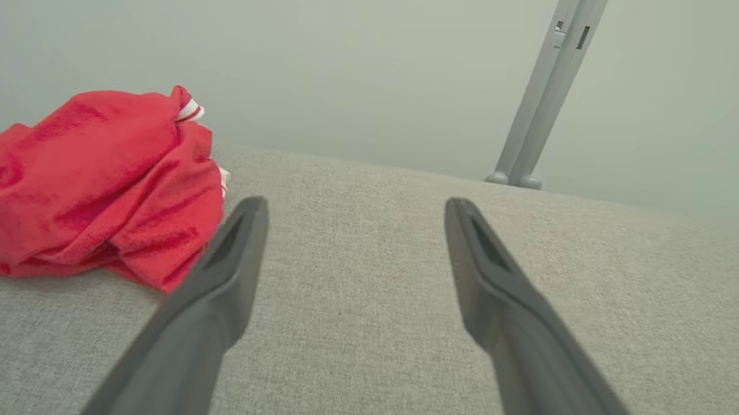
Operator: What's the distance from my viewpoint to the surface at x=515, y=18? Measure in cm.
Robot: Roughly 65.7 cm.
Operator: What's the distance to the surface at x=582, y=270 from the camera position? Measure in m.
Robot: Roughly 0.351 m.
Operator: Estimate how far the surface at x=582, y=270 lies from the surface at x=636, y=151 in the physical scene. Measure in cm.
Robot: Roughly 55.6 cm.
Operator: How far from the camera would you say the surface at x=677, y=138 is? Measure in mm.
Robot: Roughly 784 mm.
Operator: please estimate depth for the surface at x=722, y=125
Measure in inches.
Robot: Roughly 30.4 in.
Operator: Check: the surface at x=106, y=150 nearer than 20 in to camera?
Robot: Yes.
